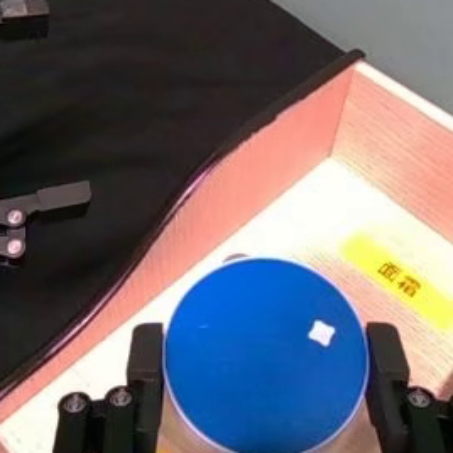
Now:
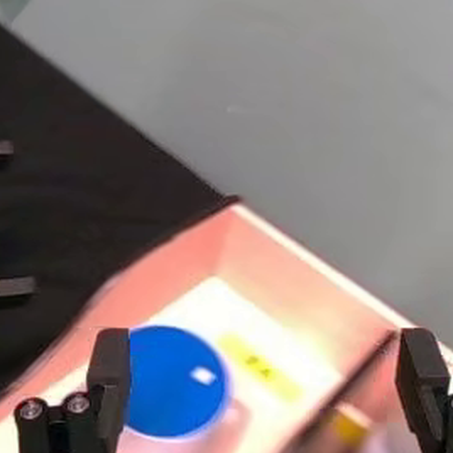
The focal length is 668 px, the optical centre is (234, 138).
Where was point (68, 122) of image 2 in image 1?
out of view
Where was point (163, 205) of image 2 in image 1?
[256, 59]
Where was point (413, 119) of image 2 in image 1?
out of view
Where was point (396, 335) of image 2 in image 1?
out of view
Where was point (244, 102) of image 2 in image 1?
out of view
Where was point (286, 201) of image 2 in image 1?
[409, 46]
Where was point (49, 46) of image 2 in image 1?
out of view
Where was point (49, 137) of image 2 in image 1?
out of view
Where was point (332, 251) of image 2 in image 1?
out of view
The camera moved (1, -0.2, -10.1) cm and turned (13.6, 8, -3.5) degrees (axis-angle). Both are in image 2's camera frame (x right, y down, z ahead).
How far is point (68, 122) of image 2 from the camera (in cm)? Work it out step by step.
In image 1: out of view, so can't triangulate
Depth ≈ 64.8 cm
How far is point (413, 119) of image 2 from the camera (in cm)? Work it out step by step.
In image 1: out of view, so can't triangulate
Depth ≈ 46.0 cm
